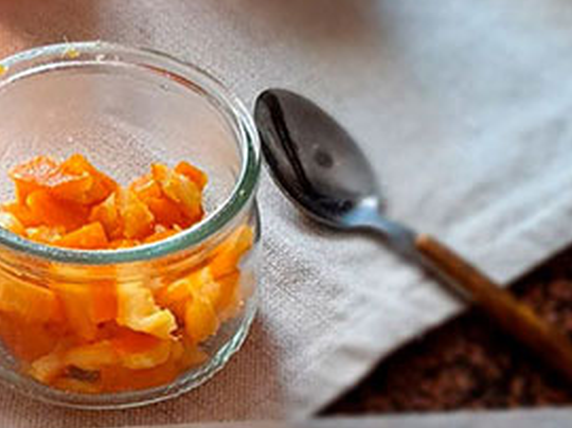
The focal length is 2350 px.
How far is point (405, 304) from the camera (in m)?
0.845
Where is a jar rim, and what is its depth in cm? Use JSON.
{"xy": [73, 62], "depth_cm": 49.8}
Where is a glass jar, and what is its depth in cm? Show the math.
Pixel: (98, 289)
Edges: (64, 47), (128, 403)
Apparent span = sqrt((128 - 64)^2 + (403 - 47)^2) = 362 px
Real span: about 7.6 cm
Depth = focal length * real span / apparent span = 2350 * 7.6 / 362 = 49.3 cm
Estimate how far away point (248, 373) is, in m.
0.511
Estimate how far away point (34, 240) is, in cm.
48.6
